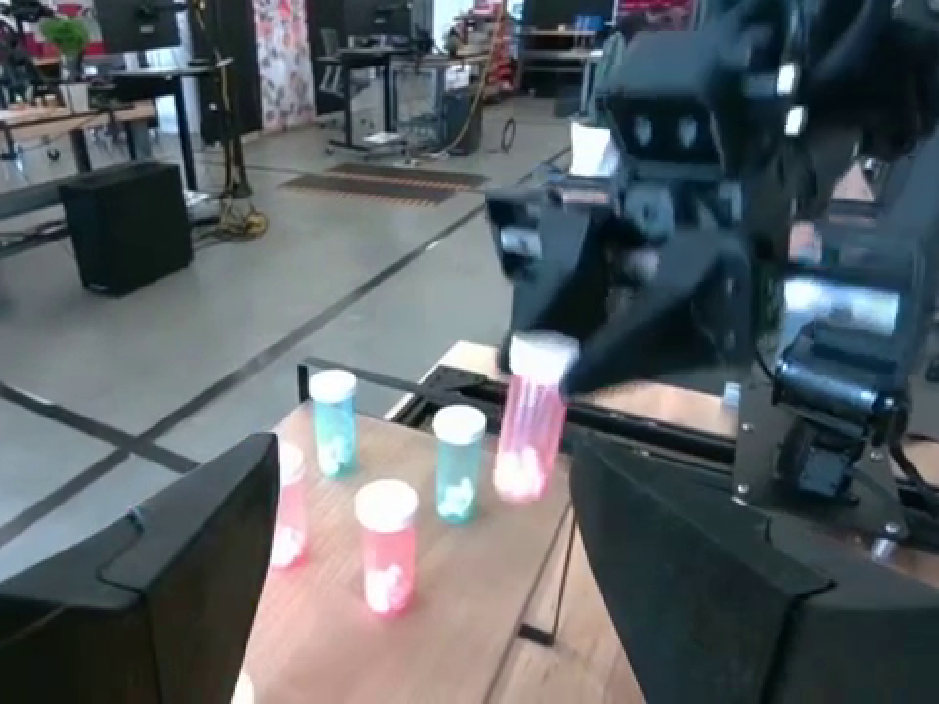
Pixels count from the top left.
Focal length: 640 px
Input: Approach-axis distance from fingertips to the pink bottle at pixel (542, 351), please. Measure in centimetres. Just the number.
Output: 12.1
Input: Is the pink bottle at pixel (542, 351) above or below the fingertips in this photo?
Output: above
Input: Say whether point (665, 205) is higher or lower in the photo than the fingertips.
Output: higher
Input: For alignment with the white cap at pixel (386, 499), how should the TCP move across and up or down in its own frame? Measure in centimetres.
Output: 0.8 to the left, then 9.6 down
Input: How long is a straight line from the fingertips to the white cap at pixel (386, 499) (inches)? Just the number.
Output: 6.7
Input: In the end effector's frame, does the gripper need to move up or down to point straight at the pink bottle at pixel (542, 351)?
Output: down
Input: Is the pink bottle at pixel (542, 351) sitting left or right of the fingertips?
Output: right
